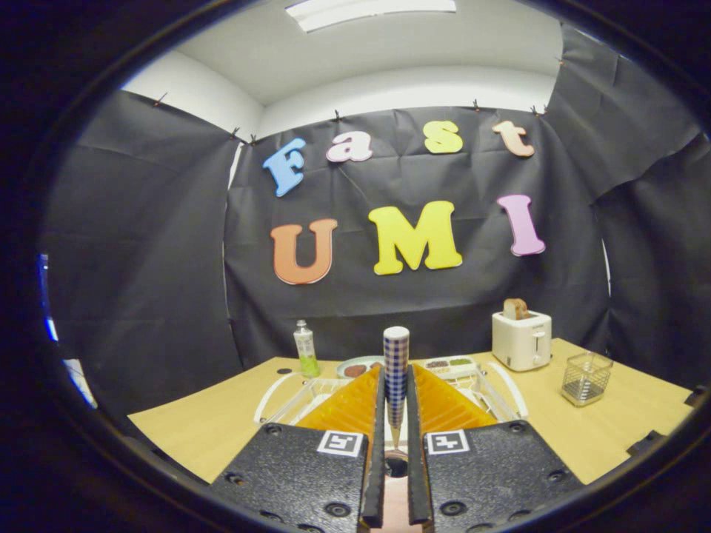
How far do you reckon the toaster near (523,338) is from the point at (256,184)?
about 1391 mm

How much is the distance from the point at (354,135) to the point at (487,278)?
about 1012 mm

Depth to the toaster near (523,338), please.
about 471 mm

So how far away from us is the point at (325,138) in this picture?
about 1093 mm

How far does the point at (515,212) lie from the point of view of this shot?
about 814 mm

